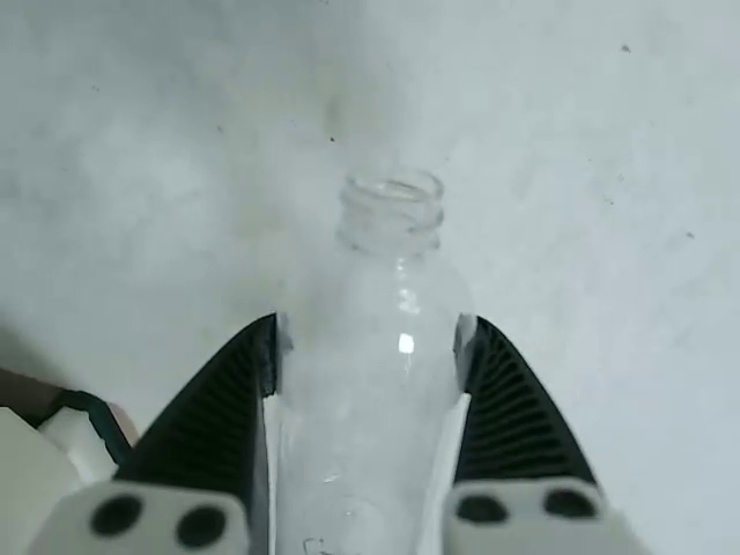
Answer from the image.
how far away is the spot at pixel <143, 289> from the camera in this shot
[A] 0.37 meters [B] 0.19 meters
[B] 0.19 meters
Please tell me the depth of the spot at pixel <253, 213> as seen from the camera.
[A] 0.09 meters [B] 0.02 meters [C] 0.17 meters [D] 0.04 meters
[C] 0.17 meters
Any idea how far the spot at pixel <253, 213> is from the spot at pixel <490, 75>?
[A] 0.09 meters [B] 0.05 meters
[A] 0.09 meters
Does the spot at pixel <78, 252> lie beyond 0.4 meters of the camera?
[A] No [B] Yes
[A] No
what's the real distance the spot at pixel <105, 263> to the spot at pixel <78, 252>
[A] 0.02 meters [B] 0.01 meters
[B] 0.01 meters
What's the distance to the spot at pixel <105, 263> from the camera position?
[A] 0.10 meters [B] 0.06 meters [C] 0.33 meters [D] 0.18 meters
[D] 0.18 meters
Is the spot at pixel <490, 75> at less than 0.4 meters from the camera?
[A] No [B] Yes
[B] Yes
